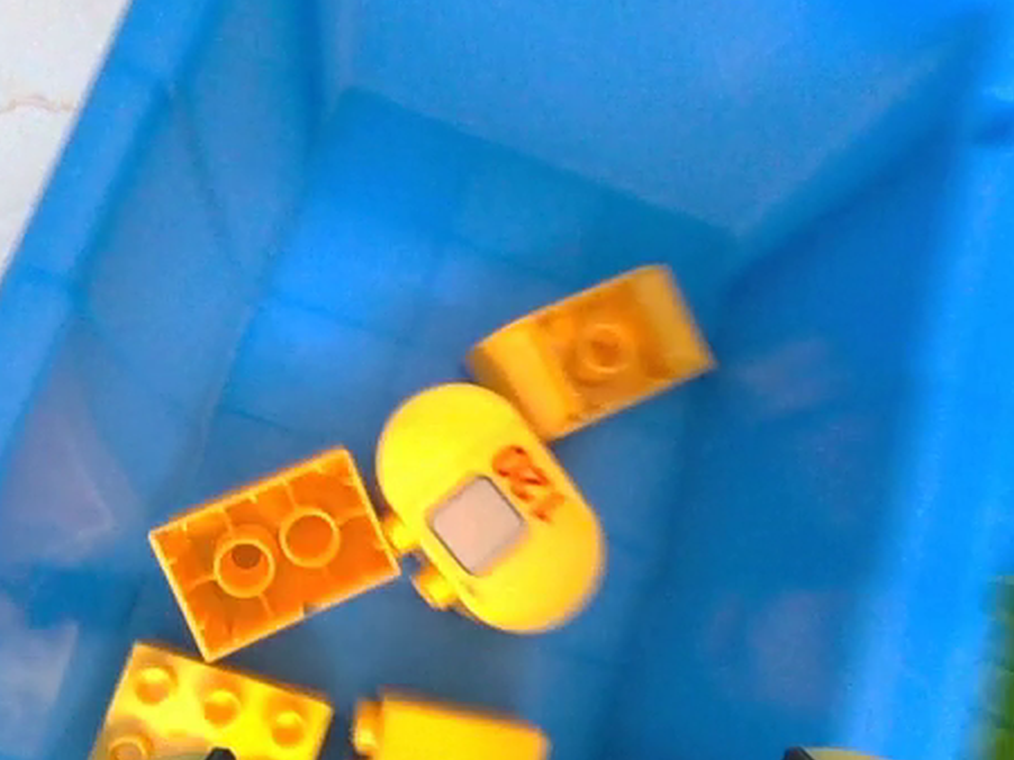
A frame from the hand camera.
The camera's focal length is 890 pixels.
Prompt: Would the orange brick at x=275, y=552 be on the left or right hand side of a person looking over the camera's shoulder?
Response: Left

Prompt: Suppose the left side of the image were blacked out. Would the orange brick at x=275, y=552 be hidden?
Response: Yes

